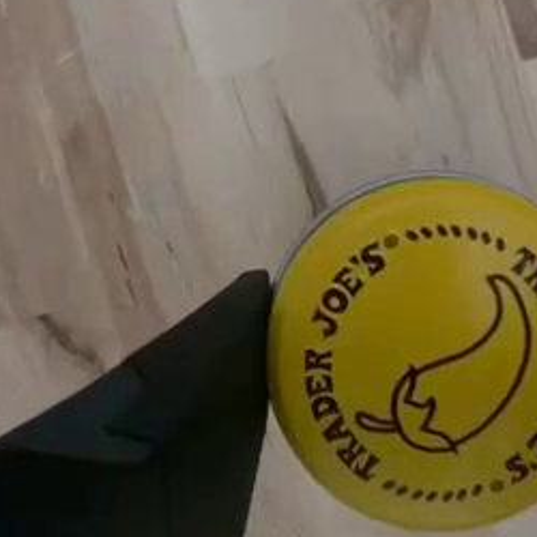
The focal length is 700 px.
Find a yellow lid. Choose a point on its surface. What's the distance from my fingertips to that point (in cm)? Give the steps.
Where the fingertips would meet: pixel (439, 308), depth ≈ 10.9 cm
Yellow lid: pixel (443, 336), depth ≈ 9.3 cm
Forward = object depth - fingertip depth = 9.3 - 10.9 = -1.6 cm
Right of the fingertips ≈ -0.1 cm
Down from the fingertips ≈ 0.1 cm
Total distance = √(forward² + right² + down²) = √((-1.6)² + (-0.1)² + 0.1²) = 1.6 cm
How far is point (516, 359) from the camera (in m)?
0.093
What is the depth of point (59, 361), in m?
0.202
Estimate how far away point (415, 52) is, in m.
0.203
